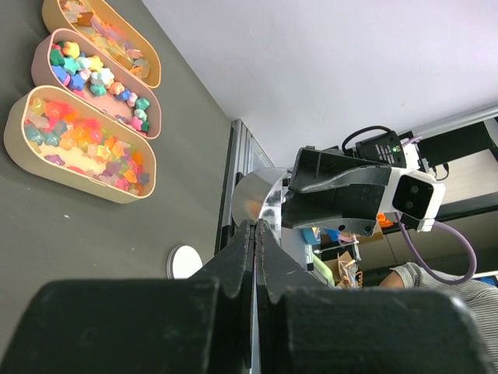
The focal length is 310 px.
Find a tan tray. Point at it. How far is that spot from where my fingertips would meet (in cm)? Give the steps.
Where the fingertips would meet: at (254, 226), depth ~ 14.9 cm
Tan tray: at (18, 147), depth ~ 31.2 cm
Forward = object depth - fingertip depth = 31.2 - 14.9 = 16.3 cm
Right of the fingertips ~ -24.5 cm
Down from the fingertips ~ -6.0 cm
Distance = sqrt(forward**2 + right**2 + down**2) = sqrt(16.3**2 + (-24.5)**2 + (-6.0)**2) = 30.0 cm
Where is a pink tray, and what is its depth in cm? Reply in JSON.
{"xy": [111, 107], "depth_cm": 47.9}
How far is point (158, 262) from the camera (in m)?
0.48
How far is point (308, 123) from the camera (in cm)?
97.1
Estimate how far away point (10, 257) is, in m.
0.30
